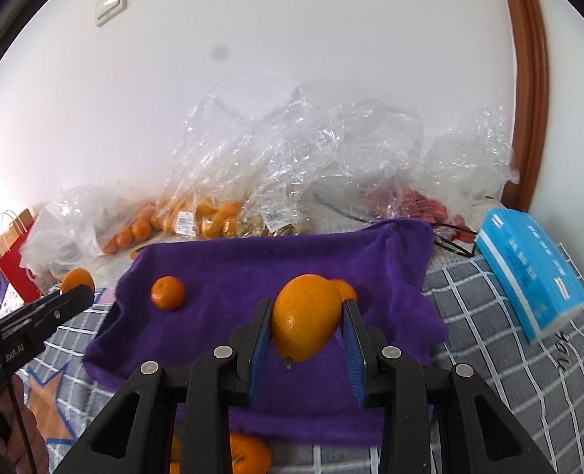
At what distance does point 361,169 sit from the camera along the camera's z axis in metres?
0.26

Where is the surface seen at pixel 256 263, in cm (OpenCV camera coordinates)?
(-4.4, 3.2, 30.0)

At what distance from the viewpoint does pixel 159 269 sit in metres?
0.30

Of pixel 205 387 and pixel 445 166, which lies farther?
pixel 445 166

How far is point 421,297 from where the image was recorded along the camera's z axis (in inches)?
7.43

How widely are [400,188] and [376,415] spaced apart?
24.1 centimetres

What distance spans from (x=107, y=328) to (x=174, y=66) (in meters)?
0.41

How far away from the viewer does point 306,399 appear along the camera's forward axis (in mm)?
165

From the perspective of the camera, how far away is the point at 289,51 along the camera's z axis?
30.3 cm

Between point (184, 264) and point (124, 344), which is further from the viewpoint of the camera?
point (184, 264)

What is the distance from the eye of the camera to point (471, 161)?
0.29 metres

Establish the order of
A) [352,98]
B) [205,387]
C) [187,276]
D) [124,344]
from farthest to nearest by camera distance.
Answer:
[352,98] > [187,276] > [124,344] > [205,387]

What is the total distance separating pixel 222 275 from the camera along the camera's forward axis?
29.7 cm

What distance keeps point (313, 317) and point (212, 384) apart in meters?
0.05

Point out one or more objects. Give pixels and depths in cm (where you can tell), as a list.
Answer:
- blue tissue box [531,271]
- towel [263,267]: 29.6 cm
- red paper bag [14,259]
- held orange [345,289]

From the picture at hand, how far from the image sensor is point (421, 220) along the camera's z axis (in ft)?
0.84

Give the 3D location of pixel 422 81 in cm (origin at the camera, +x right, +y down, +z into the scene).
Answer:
(20.9, -25.9, 30.4)

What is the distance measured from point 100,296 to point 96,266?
109 millimetres
